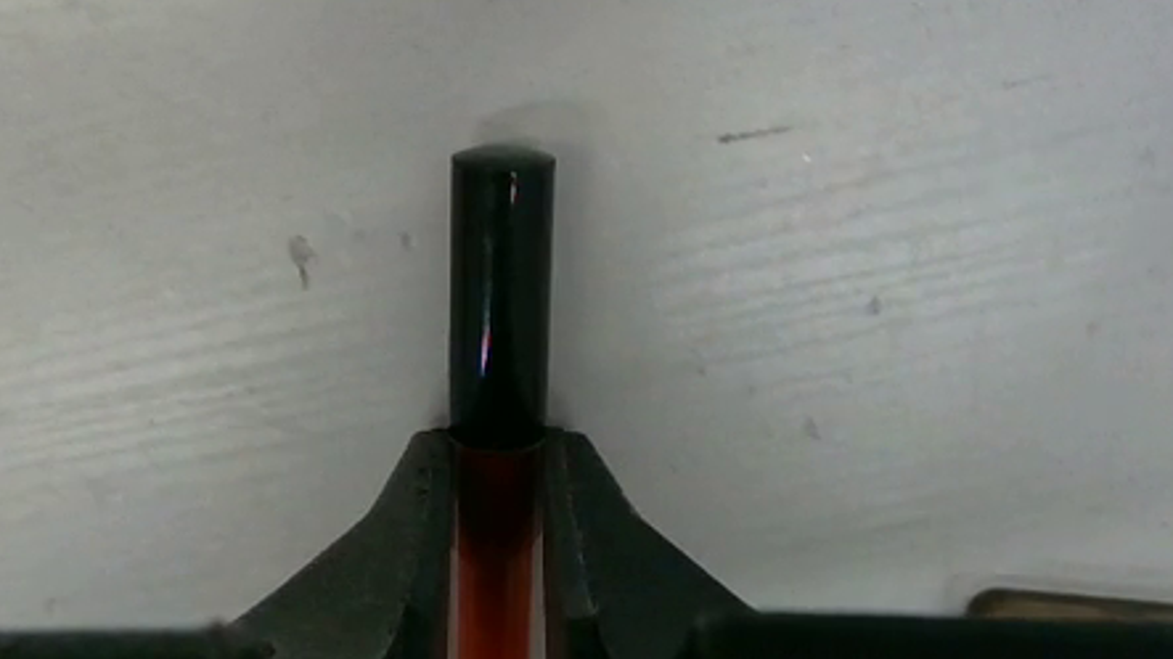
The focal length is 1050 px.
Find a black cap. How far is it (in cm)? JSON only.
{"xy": [501, 181], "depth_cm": 12.6}
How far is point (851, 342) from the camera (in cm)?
14.5
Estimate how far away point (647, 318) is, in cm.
14.5
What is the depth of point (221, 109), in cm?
13.8
